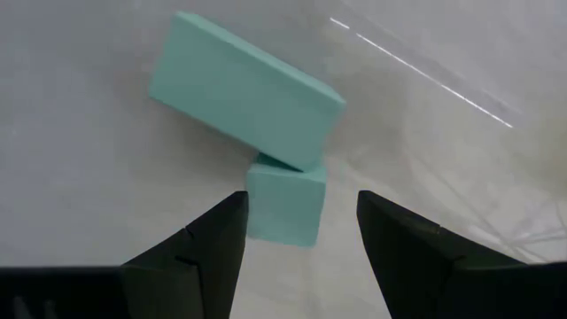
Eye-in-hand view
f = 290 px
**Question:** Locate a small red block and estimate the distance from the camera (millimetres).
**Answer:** This image doesn't seem to have a small red block in it.

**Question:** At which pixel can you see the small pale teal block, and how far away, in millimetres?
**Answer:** (285, 206), 112 millimetres

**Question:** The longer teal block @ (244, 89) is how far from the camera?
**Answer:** 97 millimetres or so.

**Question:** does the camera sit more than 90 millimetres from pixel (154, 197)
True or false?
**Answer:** true

